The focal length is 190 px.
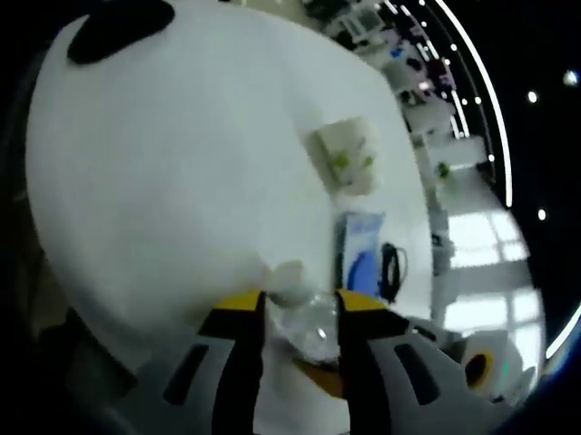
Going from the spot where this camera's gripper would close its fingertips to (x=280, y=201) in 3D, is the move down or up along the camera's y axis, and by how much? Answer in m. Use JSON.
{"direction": "up", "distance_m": 0.060}

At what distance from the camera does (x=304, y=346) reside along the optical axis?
4.46 inches

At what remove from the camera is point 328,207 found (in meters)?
0.206

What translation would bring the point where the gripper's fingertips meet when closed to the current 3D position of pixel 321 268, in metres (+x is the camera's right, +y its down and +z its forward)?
(0.026, 0.005, 0.062)

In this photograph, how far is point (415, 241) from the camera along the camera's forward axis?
22.79 inches

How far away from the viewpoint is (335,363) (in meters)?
0.114

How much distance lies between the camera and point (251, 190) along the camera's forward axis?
0.456 feet

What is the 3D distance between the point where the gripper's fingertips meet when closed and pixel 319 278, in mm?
64

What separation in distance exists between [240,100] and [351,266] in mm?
210

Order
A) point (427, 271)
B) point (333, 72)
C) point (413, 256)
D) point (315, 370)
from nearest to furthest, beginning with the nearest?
point (315, 370)
point (333, 72)
point (413, 256)
point (427, 271)

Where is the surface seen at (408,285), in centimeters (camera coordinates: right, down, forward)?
(32.1, 21.1, 47.2)

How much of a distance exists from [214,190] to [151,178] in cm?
4.4

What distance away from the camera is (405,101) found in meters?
1.988

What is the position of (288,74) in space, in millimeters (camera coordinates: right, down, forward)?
(-12, -164, 186)

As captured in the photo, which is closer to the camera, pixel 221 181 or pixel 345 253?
pixel 221 181

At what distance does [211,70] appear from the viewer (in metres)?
0.117

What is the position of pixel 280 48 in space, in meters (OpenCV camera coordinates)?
(-0.024, -0.215, 0.183)

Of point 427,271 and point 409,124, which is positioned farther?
point 409,124

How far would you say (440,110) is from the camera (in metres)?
1.718

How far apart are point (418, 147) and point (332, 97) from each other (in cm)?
299.0

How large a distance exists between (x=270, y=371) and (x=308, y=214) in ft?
0.495

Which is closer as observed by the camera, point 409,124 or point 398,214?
point 398,214

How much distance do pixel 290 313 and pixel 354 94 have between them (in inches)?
15.62

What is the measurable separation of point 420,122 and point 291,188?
2.674 metres

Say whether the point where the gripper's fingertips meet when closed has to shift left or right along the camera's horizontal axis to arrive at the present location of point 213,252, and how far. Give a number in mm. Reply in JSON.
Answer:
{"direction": "left", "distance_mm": 51}

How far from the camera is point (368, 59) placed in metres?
2.146

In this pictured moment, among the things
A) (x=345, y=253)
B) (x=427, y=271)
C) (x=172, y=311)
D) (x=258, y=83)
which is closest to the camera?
(x=172, y=311)
